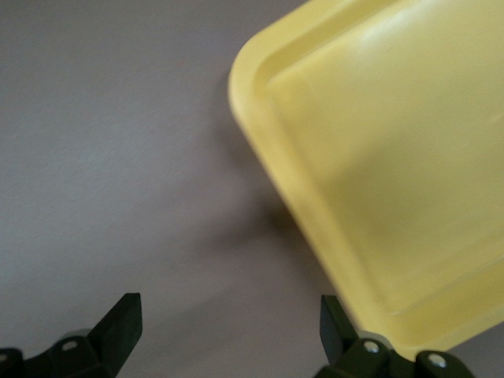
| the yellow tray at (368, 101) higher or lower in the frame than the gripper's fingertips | higher |
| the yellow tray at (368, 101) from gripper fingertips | 0.165 m |
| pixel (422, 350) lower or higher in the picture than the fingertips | lower |
